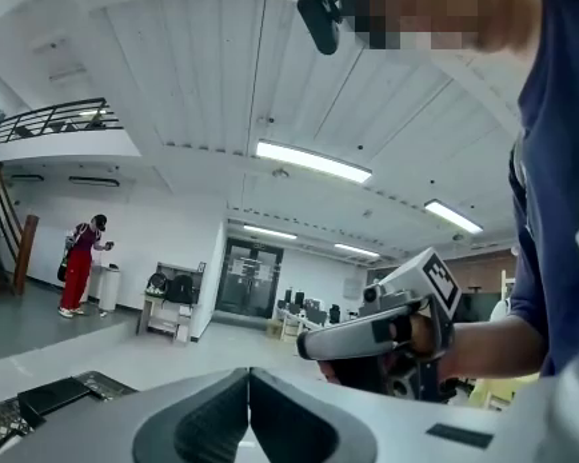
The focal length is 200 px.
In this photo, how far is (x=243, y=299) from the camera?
4.705 meters

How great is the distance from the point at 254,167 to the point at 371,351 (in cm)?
277.5

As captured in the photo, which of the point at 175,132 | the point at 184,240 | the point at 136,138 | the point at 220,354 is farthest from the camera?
the point at 184,240

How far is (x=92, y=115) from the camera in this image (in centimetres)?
237.0

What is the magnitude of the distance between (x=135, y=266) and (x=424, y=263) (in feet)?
13.165

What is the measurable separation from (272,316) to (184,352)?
2775mm

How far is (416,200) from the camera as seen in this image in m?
3.142

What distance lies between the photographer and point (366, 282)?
5.913 m

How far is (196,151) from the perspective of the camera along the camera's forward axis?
2.537 meters

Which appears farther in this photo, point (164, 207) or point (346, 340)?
point (164, 207)

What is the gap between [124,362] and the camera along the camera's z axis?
147.5 cm

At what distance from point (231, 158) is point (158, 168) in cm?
121.0

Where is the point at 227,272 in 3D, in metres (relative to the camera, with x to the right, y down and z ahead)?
(-1.535, 1.013, 4.770)

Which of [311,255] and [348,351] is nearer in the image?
[348,351]

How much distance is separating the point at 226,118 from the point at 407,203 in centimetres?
296.1

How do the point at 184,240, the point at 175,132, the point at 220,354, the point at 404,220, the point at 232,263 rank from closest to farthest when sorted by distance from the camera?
the point at 175,132 → the point at 220,354 → the point at 184,240 → the point at 404,220 → the point at 232,263

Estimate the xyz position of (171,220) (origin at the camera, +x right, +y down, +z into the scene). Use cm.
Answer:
(-218.1, -26.8, 339.5)

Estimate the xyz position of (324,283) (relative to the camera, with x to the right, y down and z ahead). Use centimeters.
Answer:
(97.2, 136.6, 532.0)

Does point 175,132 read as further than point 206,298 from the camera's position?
No

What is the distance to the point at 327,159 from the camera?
200.3 cm

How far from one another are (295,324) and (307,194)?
3034 millimetres

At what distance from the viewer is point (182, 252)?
3298mm

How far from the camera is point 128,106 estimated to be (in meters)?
1.553
